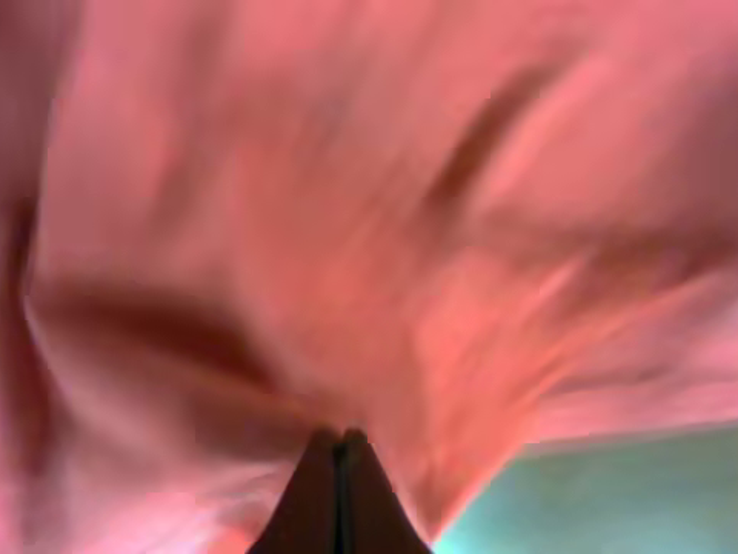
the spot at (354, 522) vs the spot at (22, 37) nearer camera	The spot at (354, 522)
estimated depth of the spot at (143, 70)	15 centimetres
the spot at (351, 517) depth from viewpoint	6 centimetres
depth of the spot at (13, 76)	13 centimetres
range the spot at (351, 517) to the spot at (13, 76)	15 centimetres
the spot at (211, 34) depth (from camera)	16 centimetres
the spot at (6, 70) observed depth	13 centimetres
